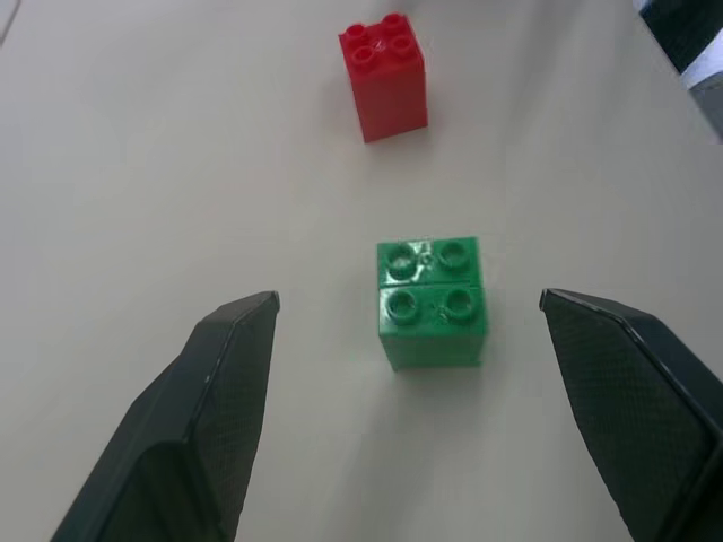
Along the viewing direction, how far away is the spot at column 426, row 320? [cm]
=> around 12.8 cm
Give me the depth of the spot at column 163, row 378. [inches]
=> around 2.5 in
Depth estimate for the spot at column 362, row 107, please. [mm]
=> around 192 mm
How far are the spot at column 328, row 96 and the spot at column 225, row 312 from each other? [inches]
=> around 6.8 in
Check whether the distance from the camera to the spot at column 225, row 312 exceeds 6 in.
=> no
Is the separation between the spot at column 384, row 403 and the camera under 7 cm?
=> no
